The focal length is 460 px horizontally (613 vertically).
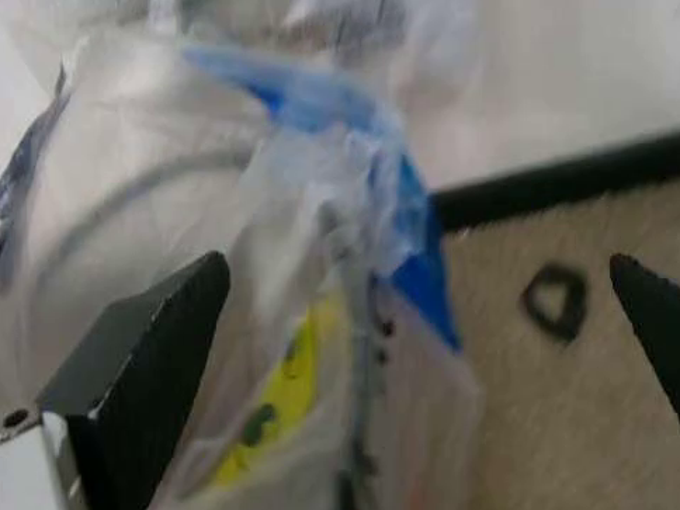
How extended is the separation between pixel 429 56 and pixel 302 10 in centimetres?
8.7

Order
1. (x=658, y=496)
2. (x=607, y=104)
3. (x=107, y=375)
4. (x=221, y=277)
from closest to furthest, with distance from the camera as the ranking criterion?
(x=107, y=375) → (x=221, y=277) → (x=658, y=496) → (x=607, y=104)

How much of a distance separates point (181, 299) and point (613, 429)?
39.6 cm

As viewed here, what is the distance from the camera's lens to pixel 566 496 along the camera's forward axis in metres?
0.364

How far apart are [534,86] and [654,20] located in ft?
0.326

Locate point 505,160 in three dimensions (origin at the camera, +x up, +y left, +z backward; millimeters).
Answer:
(72, -169, -456)

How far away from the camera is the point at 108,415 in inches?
2.92

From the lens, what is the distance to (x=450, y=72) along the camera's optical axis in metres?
0.301

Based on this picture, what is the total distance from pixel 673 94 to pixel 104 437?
0.491 meters

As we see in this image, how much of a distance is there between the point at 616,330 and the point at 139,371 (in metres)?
0.437

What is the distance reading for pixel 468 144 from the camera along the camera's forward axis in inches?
17.60

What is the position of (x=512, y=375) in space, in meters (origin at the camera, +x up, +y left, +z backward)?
(-0.087, -0.165, -0.424)

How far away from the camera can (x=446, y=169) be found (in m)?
0.468

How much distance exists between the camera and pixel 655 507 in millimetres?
338

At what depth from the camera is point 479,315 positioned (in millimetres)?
463

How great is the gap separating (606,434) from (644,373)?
5.6 centimetres

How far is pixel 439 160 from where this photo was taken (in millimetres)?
463

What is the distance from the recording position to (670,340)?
92mm

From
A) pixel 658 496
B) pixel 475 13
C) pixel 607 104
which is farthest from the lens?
pixel 607 104

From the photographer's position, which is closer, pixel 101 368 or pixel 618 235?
pixel 101 368

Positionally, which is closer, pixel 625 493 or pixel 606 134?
pixel 625 493

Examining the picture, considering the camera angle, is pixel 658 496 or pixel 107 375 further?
pixel 658 496

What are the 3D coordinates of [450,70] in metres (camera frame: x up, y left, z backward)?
(0.092, -0.074, -0.300)
